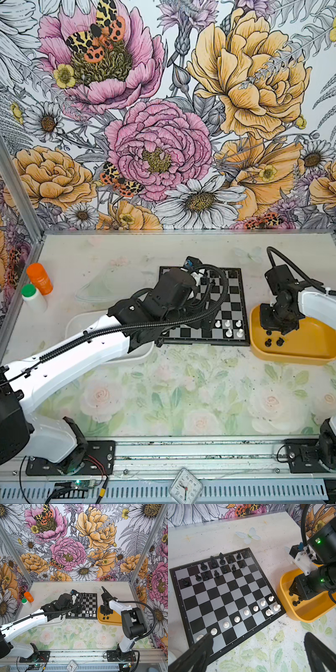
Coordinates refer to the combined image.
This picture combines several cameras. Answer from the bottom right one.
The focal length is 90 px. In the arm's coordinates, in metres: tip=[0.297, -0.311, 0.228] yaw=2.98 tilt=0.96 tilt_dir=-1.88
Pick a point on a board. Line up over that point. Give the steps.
Board: pixel (221, 597)
Going straight down, the gripper lands at: (243, 638)
Gap right in the picture ≈ -0.077 m
Gap up in the picture ≈ 0.108 m
Picture right, in the arm's axes = (cos(yaw), sin(yaw)) = (cos(2.98), sin(2.98)) = (-0.987, 0.161)
Picture up, in the arm's axes = (-sin(yaw), cos(yaw)) = (-0.161, -0.987)
Move = gap right * picture right + gap up * picture up = -0.077 * (-0.987, 0.161) + 0.108 * (-0.161, -0.987) = (0.059, -0.119) m
Goal = tip + move = (0.297, -0.311) + (0.059, -0.119) = (0.356, -0.430) m
Length of the move = sqrt(0.059^2 + (-0.119)^2) = 0.133 m
Lined up before moving (within 0.02 m)? 0.133 >= 0.02, so no
